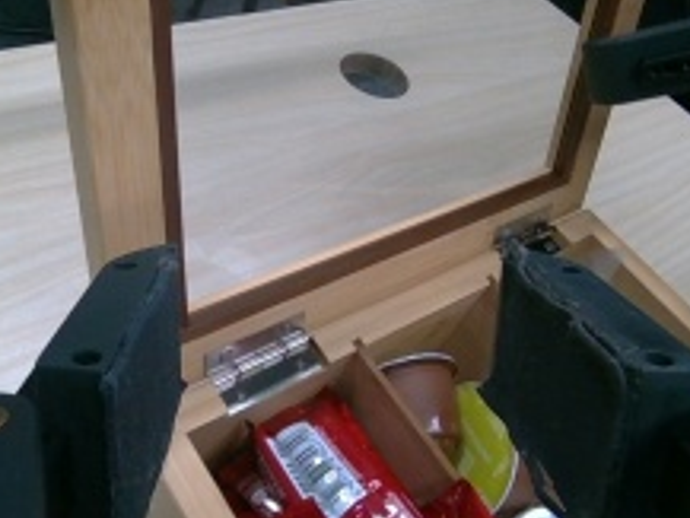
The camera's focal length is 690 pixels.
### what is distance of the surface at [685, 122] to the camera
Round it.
The camera is 57 centimeters from the surface at [685, 122].

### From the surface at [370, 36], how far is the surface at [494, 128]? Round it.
The distance is about 8 centimeters.

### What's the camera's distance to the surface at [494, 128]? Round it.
It's about 27 centimeters away.

